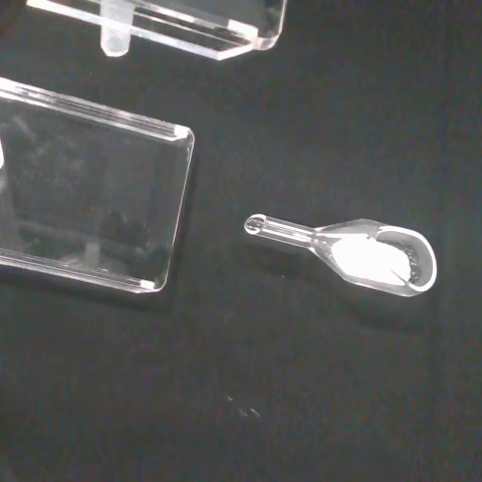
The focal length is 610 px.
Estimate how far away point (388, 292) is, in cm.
33.9
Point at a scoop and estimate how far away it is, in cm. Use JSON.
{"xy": [376, 255], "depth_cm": 33.4}
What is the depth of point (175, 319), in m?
0.31
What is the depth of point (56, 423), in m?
0.28
